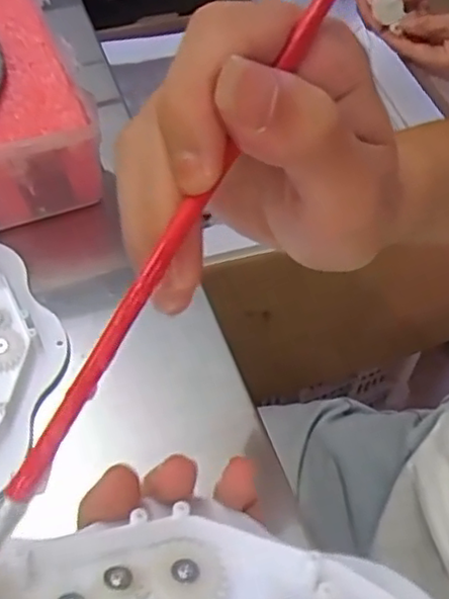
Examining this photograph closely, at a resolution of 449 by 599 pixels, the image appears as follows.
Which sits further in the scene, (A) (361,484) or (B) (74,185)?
(A) (361,484)

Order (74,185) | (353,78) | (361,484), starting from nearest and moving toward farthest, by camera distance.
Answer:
(353,78)
(74,185)
(361,484)

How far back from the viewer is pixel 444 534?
1.267 ft

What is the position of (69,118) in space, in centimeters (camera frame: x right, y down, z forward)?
(-8.6, -10.0, 35.4)

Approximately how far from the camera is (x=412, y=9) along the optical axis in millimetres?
637

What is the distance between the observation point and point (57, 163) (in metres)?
0.359

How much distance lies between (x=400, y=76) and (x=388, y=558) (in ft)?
2.414

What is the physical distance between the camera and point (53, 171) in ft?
1.191

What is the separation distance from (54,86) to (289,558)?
0.944ft

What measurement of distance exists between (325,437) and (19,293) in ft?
0.857

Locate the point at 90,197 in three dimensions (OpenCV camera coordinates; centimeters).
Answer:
(-8.1, -6.2, 39.1)

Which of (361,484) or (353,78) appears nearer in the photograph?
(353,78)

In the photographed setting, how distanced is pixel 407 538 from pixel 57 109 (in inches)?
13.01

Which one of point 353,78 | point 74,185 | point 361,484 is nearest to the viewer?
point 353,78

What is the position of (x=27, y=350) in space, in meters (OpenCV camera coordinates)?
(-0.099, 0.025, 0.330)

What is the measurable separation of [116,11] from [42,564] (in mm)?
924

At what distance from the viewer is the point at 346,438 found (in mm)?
496

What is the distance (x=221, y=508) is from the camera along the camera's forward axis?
21.2 centimetres

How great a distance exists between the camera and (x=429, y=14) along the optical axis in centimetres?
63.7

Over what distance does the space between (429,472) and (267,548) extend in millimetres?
265

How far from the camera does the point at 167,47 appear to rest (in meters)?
0.791

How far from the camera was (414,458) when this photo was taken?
0.436 meters
